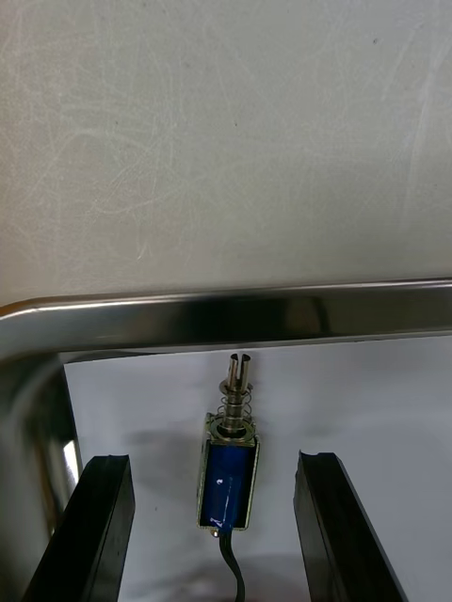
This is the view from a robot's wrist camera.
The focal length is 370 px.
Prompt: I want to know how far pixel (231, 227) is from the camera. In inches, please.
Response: 4.1

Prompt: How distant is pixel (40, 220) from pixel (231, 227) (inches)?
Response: 2.1

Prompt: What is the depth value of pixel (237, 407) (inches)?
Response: 4.1

